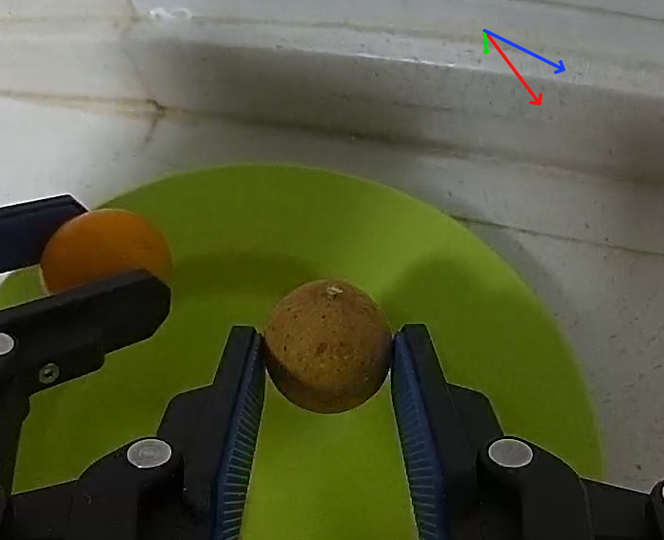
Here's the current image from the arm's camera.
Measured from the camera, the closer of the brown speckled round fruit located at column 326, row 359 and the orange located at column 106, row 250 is the brown speckled round fruit.
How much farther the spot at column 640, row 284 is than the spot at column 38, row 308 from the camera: 0.06 meters.
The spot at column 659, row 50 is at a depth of 0.16 meters.
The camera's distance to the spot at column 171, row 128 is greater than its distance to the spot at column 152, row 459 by 0.18 meters.
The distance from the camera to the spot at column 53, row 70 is 0.26 meters.
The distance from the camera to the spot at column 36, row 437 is 0.18 meters.
